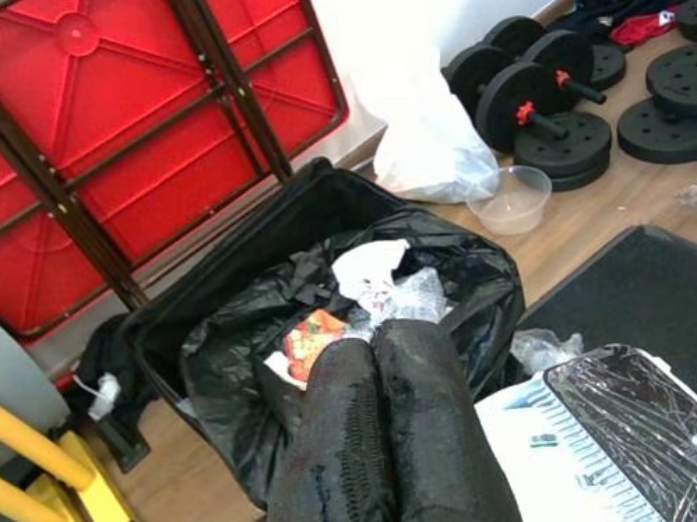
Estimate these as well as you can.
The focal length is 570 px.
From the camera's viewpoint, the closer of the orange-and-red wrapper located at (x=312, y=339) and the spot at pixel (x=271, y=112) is the orange-and-red wrapper located at (x=312, y=339).
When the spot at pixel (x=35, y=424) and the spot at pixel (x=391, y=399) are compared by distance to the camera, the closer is the spot at pixel (x=391, y=399).
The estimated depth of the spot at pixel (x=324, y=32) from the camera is 1.269 m.
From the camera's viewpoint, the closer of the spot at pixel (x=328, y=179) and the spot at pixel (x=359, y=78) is the spot at pixel (x=328, y=179).
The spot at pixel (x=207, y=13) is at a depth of 0.994 m.
